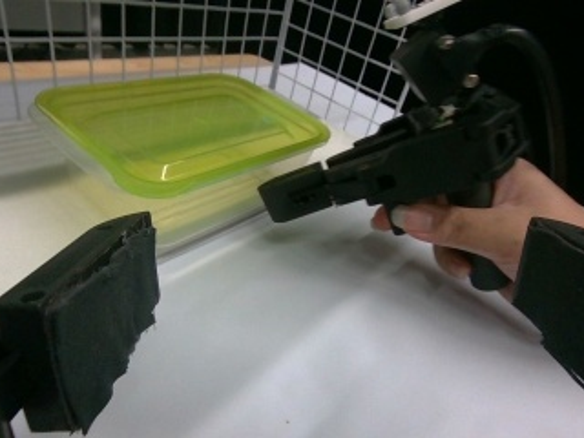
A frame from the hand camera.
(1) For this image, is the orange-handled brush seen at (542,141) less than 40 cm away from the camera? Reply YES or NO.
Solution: no orange-handled brush visible
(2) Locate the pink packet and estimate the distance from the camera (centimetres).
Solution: not found
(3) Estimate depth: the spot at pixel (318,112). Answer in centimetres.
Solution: 46.3 cm
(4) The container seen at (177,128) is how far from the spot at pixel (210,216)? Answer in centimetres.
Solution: 6.9 cm
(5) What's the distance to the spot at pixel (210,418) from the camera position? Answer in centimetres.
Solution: 16.4 cm
